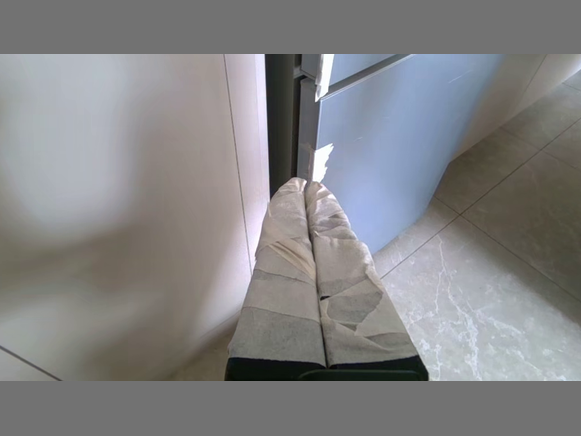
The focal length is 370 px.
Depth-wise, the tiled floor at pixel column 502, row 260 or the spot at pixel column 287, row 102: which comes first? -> spot at pixel column 287, row 102
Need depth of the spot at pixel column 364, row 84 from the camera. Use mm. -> 579
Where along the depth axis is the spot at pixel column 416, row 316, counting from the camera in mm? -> 1172
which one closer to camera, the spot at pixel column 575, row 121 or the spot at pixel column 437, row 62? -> spot at pixel column 437, row 62
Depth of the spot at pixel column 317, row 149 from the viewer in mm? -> 608
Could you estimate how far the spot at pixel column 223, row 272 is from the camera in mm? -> 841
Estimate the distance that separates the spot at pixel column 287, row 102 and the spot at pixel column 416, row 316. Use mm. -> 862
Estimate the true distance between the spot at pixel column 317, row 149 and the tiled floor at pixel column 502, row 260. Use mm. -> 1007
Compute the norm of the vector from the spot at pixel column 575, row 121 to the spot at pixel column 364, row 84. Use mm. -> 1694
